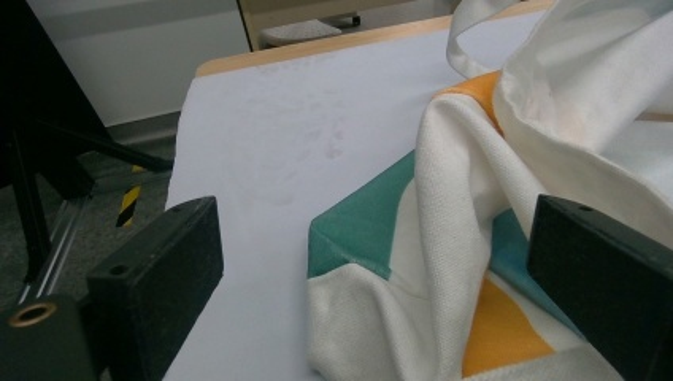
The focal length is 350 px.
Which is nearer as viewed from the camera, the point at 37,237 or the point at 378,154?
the point at 378,154

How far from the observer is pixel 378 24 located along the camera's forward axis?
1.965 meters

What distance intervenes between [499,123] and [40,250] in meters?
1.261

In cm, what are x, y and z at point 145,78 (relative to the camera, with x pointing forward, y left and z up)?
(125.5, 70.4, 41.1)

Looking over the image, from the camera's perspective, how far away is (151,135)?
139.1cm

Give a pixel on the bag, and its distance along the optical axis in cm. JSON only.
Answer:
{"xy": [508, 238], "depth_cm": 16.3}

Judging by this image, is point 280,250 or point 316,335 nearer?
point 316,335

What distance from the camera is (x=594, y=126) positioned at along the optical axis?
0.181 meters

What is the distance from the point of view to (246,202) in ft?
0.741

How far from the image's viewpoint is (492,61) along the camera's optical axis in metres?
0.332

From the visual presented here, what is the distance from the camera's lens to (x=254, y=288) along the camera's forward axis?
0.588ft

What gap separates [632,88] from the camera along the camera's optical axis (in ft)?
0.595

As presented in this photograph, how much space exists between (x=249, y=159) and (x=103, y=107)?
1321mm

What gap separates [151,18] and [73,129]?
0.446m

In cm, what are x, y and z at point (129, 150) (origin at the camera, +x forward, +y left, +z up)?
(116.9, 70.9, 13.8)

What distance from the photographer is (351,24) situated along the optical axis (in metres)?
2.000

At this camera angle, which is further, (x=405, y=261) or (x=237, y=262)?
(x=237, y=262)

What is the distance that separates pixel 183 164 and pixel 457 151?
206mm
